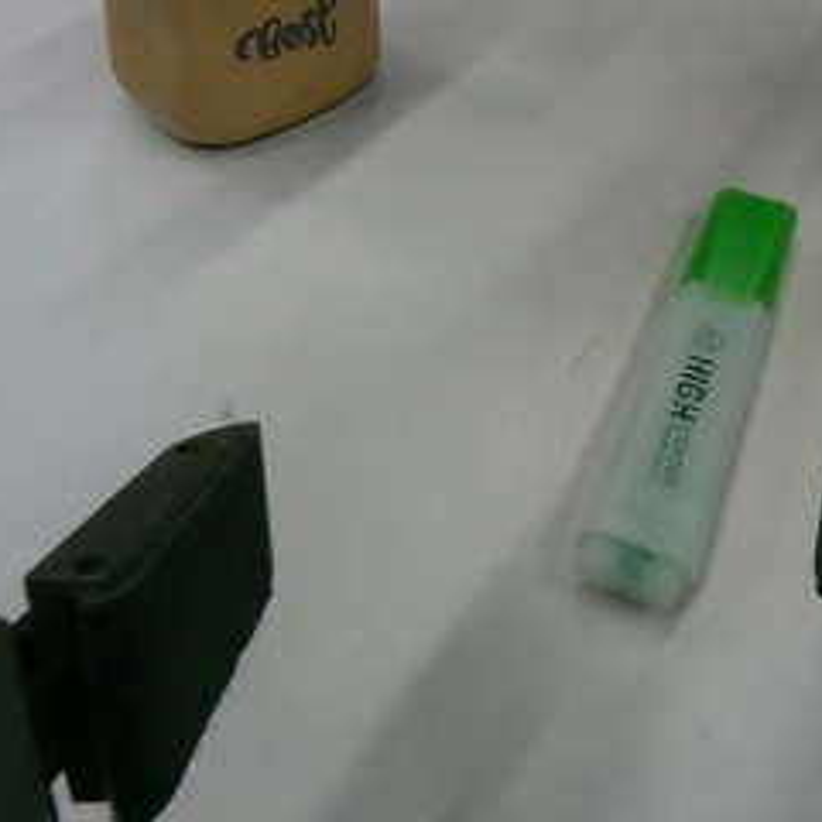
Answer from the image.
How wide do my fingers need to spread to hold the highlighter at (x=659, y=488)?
approx. 24mm
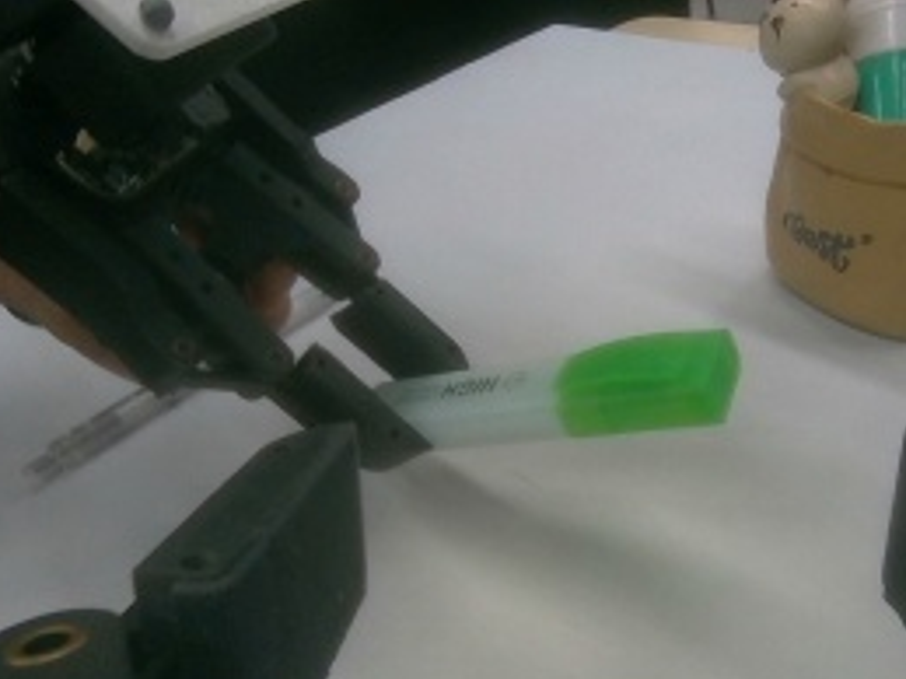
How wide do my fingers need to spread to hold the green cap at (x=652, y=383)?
approx. 22mm
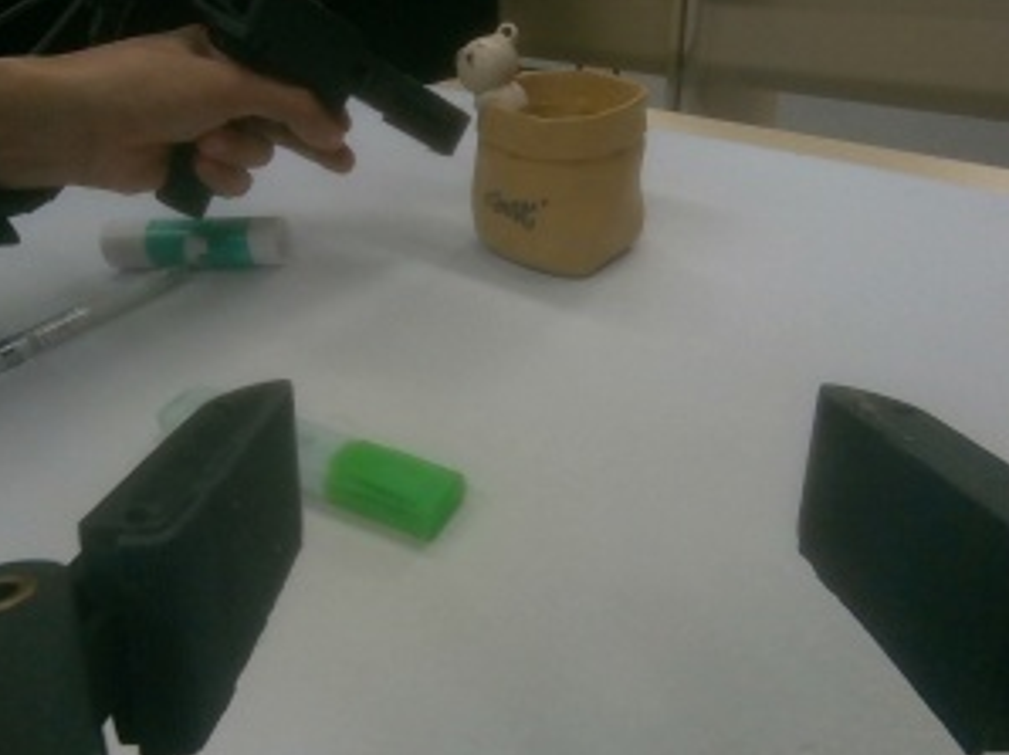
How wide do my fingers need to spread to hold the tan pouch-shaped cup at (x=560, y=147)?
approx. 76mm
